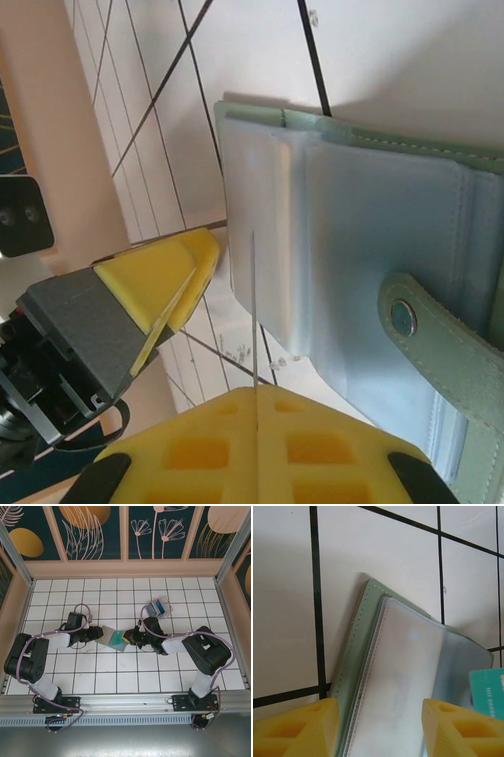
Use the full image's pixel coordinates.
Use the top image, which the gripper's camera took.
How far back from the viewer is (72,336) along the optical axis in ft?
0.57

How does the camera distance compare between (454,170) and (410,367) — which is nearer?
(454,170)

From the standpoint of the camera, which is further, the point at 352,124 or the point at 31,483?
the point at 31,483

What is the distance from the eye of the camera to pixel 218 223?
9.96 inches

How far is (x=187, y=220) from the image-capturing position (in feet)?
1.02

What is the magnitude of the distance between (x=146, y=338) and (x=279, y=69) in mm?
118

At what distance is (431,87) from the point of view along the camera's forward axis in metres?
0.10

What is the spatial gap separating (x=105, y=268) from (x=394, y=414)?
0.12 meters

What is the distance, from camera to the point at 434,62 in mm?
96

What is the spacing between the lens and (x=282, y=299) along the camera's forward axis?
0.572 ft

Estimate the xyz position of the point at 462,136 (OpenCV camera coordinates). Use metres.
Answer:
(0.048, -0.027, 0.095)

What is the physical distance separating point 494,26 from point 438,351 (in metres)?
0.07

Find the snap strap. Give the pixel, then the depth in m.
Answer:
[459, 346], 0.093 m

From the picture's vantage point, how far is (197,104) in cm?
23.2

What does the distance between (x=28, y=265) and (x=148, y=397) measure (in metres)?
0.49

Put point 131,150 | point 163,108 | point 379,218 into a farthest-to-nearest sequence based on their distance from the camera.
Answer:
point 131,150
point 163,108
point 379,218

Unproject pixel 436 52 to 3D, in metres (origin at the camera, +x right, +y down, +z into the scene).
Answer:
(0.042, -0.046, 0.095)

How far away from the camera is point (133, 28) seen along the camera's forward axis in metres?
0.30
